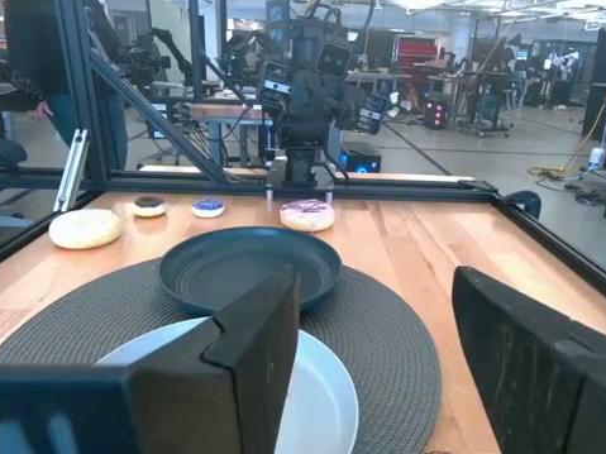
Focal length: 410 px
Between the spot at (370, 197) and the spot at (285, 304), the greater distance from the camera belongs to the spot at (370, 197).
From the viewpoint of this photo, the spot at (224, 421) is 6.1 centimeters away.
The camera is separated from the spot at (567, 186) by 399.8 centimeters.
